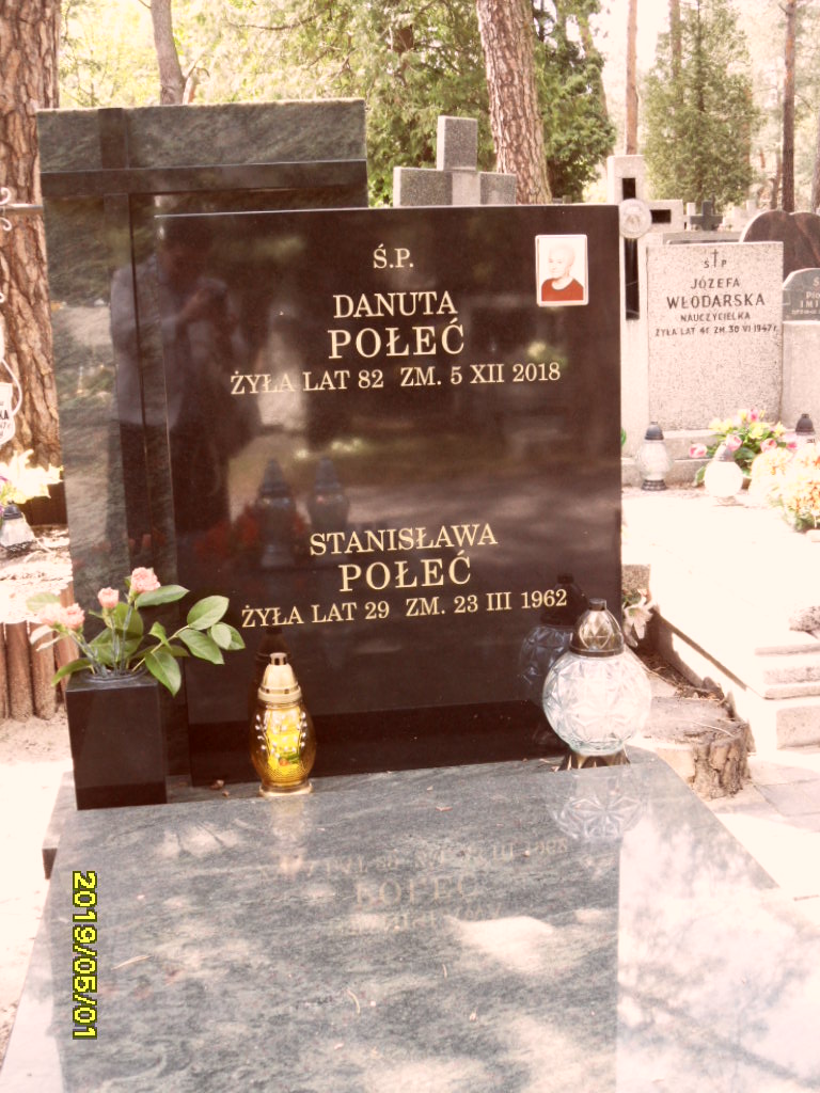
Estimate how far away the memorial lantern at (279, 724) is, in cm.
215.8
